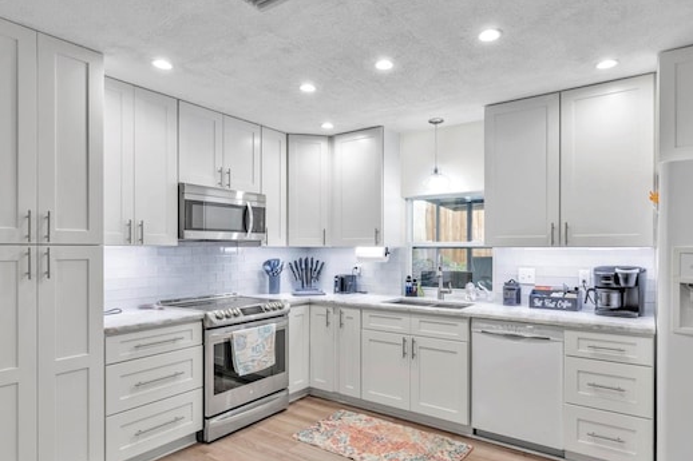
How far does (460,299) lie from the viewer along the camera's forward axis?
385cm

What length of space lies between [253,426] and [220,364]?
0.61 m

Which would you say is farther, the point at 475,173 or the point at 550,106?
the point at 475,173

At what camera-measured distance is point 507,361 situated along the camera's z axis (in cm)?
293

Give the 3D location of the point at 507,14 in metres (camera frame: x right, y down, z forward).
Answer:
(0.78, -1.04, 2.07)

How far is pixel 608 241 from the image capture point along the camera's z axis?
282cm

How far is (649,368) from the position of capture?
2.40 m

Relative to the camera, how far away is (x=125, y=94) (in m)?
3.08

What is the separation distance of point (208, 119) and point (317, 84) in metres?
1.07

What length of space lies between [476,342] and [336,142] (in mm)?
2379

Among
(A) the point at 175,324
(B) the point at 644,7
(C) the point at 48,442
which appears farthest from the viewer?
(A) the point at 175,324

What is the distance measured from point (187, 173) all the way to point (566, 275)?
3.04 metres

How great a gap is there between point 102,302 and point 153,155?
113 centimetres

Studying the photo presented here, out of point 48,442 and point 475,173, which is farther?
point 475,173

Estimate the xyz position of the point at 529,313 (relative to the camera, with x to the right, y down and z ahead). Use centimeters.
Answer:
(128, 58, 295)

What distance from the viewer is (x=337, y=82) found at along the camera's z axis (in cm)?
300

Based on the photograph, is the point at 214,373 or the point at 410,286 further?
the point at 410,286

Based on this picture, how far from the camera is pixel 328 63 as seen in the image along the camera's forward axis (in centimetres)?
272

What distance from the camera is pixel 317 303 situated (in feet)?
13.1

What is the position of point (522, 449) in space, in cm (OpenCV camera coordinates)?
(121, 151, 287)

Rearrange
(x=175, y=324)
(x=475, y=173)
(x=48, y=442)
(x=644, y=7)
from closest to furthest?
(x=644, y=7), (x=48, y=442), (x=175, y=324), (x=475, y=173)

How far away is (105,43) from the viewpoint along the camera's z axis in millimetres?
2537

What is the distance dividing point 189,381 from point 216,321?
0.44m
